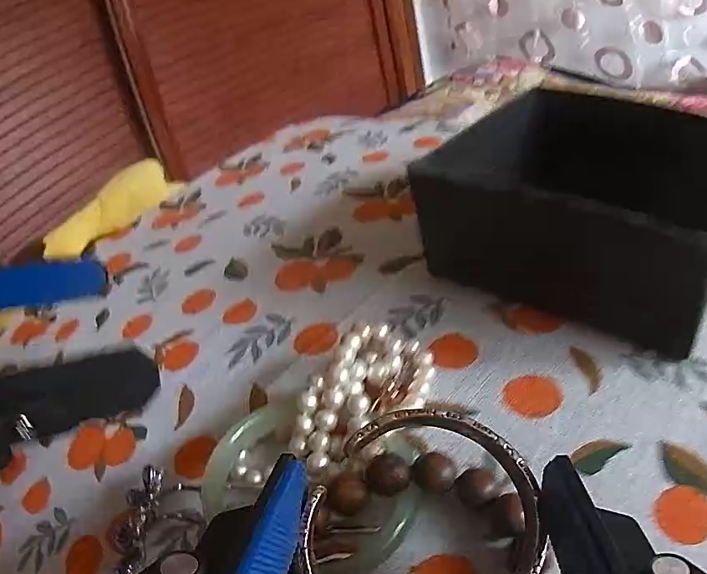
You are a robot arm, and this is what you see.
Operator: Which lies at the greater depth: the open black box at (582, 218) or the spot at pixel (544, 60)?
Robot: the spot at pixel (544, 60)
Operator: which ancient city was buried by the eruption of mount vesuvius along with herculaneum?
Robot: pompeii
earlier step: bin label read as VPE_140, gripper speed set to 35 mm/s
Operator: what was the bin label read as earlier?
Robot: the bin label was read as VPE_140.
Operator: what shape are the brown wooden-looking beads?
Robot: round, like little balls
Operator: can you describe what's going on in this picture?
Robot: a gripper is reaching in over a small pile of jewelry, with pearly beads, brown beads and bangles lying on a fruit-print cloth. an open black box sits nearby, and there's something yellow further back. behind it all are reddish-brown slatted panels and a pale patterned curtain or sheet.
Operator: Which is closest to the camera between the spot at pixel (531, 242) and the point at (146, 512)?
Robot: the point at (146, 512)
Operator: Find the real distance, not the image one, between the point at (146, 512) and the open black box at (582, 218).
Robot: around 0.183 meters
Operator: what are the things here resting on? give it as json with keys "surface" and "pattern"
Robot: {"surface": "cloth", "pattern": "orange fruit and leaves on a whitish background"}
